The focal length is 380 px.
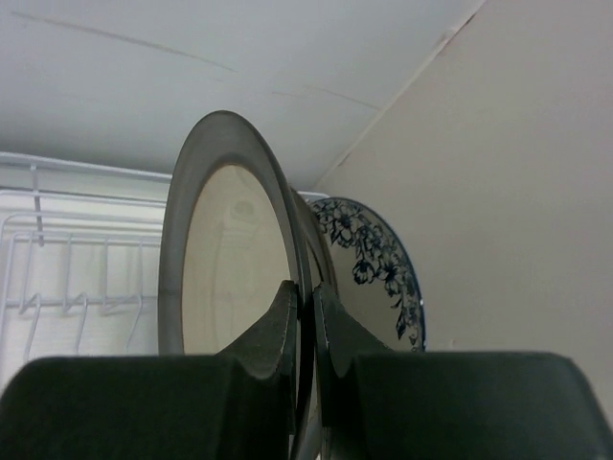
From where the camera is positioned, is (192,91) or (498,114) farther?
(192,91)

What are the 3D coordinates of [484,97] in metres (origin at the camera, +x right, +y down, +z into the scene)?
(0.163, -0.131, 0.357)

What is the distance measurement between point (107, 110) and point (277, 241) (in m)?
0.29

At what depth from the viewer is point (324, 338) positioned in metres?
0.09

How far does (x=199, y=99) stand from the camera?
0.39 metres

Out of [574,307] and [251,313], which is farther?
[574,307]

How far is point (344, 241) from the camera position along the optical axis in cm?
33.5

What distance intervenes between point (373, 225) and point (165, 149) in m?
0.27

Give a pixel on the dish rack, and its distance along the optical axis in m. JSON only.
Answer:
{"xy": [67, 240], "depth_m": 0.358}

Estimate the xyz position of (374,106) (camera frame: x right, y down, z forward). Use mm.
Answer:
(73, -154, 454)

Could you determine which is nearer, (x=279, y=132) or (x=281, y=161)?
(x=279, y=132)

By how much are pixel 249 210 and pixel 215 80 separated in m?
0.23

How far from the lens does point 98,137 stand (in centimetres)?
39.6

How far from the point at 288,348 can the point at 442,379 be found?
6.0 cm

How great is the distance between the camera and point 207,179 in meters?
0.22

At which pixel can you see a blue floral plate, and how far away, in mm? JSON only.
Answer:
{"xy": [379, 264], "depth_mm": 301}

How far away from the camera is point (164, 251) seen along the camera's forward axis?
26.4cm

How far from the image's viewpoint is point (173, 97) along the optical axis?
1.237 ft

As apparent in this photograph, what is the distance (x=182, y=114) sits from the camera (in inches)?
15.74

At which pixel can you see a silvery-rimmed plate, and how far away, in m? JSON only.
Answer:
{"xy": [225, 268], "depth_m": 0.224}
